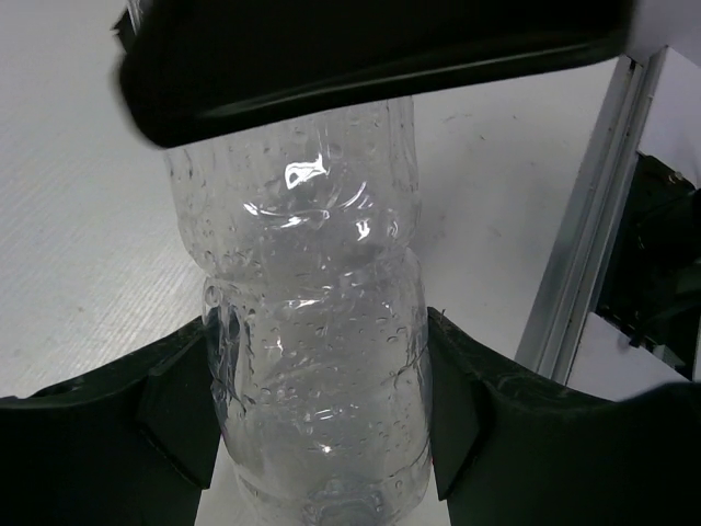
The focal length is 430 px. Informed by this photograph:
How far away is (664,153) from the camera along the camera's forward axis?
18.38 inches

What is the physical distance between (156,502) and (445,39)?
10.1 centimetres

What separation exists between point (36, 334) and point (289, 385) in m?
0.215

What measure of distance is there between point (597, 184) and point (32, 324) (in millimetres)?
491

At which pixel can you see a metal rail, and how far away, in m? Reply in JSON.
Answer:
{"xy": [586, 230], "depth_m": 0.406}

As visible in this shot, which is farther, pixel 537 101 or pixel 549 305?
pixel 537 101

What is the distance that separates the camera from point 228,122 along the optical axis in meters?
0.068

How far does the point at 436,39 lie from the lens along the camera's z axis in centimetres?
6.8

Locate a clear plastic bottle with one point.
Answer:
(312, 382)

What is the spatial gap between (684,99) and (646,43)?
0.089 metres

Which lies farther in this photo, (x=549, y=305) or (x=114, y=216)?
(x=549, y=305)

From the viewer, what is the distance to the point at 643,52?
0.538 meters

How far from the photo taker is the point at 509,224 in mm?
384

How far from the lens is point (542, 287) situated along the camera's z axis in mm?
375

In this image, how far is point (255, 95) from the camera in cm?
6.7

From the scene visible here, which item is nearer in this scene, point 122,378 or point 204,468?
point 122,378

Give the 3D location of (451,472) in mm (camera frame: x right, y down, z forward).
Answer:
(26, 48, 100)

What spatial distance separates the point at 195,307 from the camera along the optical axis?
0.289 m

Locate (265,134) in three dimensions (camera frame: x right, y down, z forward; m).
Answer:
(-0.033, -0.058, 0.187)
